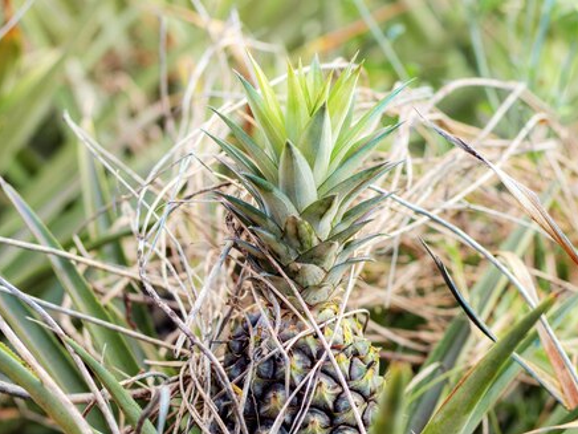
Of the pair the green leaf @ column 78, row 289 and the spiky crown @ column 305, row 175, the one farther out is the green leaf.
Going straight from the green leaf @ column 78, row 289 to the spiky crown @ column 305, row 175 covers 0.231 metres.
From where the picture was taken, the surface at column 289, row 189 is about 0.704 metres away.
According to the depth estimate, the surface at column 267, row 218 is 0.713 metres from the camera.
